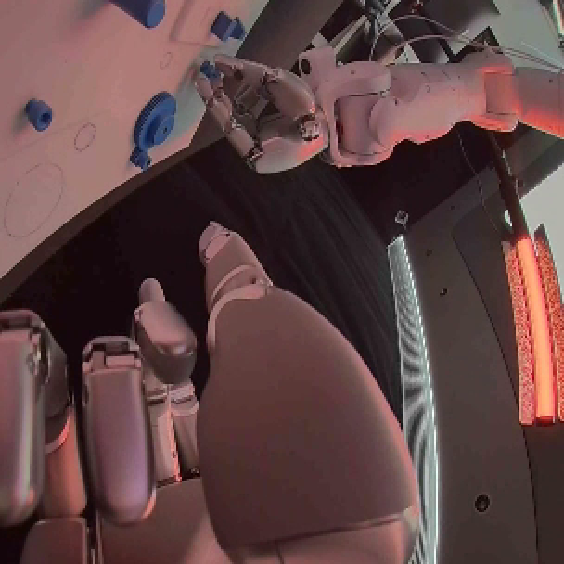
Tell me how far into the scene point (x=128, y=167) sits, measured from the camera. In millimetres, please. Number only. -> 268
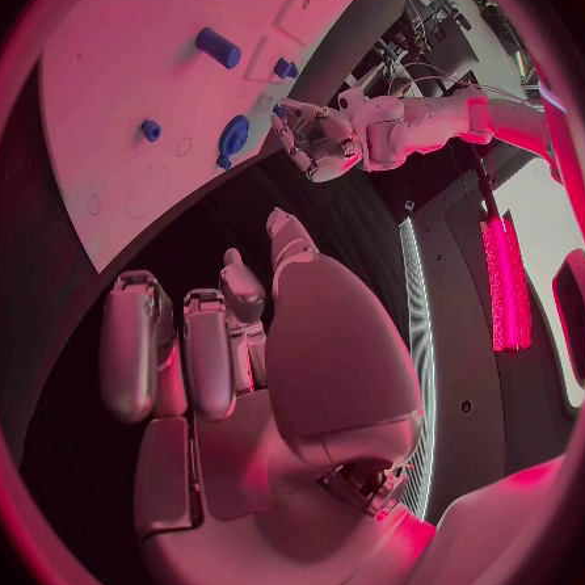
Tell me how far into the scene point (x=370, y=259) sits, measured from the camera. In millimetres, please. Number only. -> 1407
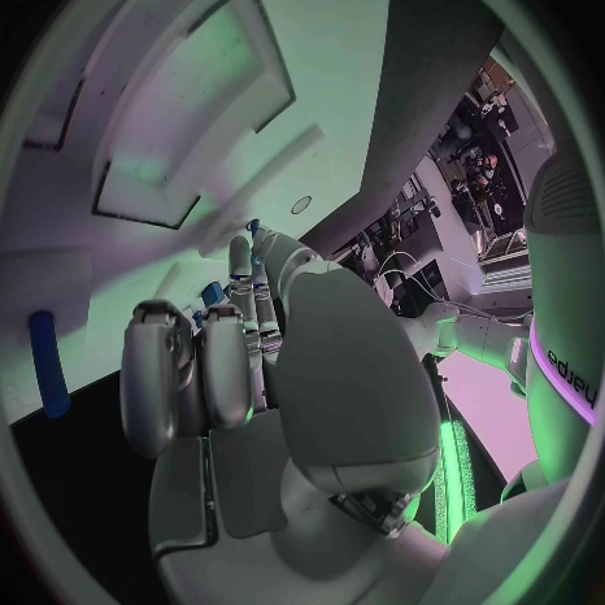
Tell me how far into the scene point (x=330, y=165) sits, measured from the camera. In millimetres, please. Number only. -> 131
